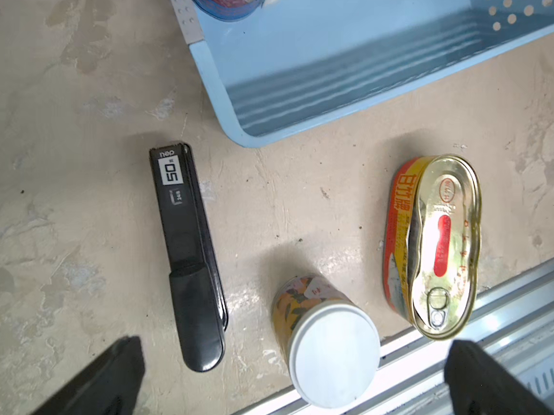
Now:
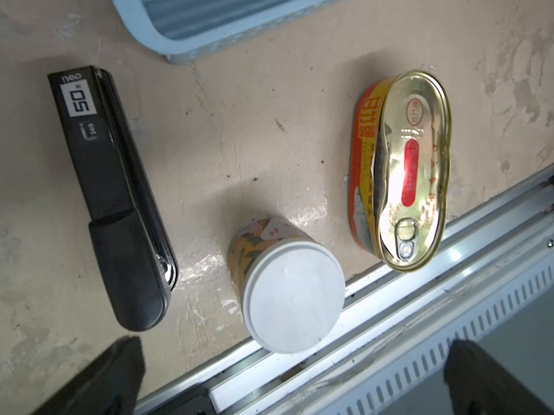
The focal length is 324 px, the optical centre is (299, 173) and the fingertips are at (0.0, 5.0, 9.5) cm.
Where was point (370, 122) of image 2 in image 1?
[406, 196]
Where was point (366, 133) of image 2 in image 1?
[402, 206]
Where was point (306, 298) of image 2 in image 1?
[344, 357]
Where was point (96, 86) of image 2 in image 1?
[184, 160]
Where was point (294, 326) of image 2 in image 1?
[333, 383]
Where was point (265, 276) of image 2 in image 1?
[310, 334]
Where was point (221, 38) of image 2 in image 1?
[290, 135]
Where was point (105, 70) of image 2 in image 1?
[188, 145]
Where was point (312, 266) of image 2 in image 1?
[351, 328]
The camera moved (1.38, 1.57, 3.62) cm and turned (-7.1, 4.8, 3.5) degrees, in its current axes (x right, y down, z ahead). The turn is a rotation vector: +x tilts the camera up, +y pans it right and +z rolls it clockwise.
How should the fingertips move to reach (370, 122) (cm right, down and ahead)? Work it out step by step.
Match in image 1: (406, 196)
Lens distortion: small, but non-square pixels can throw off triangulation
Estimated depth ≈ 25.0 cm
Right of the camera ≈ 5.5 cm
Down from the camera ≈ -3.7 cm
Offset = (right, down, depth) - fingertips = (5.5, -3.7, 25.0) - (0.0, 5.0, 9.5) = (5.5, -8.7, 15.5) cm
Between the fingers? no
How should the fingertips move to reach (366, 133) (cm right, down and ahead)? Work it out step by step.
Match in image 1: (402, 206)
Lens distortion: small, but non-square pixels can throw off triangulation
Estimated depth ≈ 25.6 cm
Right of the camera ≈ 5.3 cm
Down from the camera ≈ -2.9 cm
Offset = (right, down, depth) - fingertips = (5.3, -2.9, 25.6) - (0.0, 5.0, 9.5) = (5.3, -7.9, 16.1) cm
Between the fingers? no
